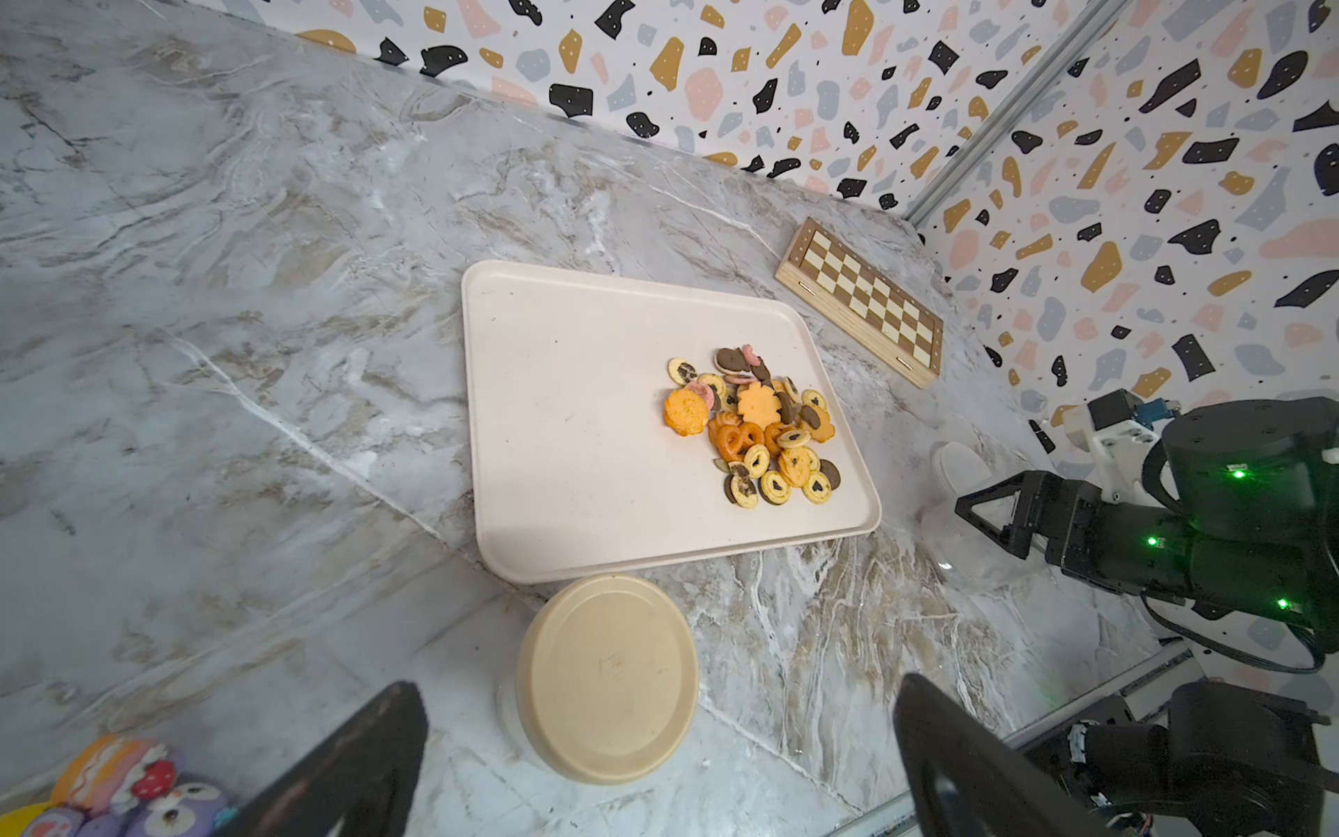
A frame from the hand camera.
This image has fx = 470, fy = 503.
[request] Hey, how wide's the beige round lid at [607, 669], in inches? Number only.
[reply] 3.2
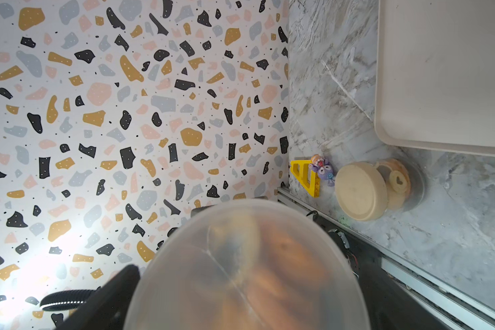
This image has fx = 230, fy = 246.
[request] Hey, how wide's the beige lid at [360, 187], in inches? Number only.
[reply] 3.0
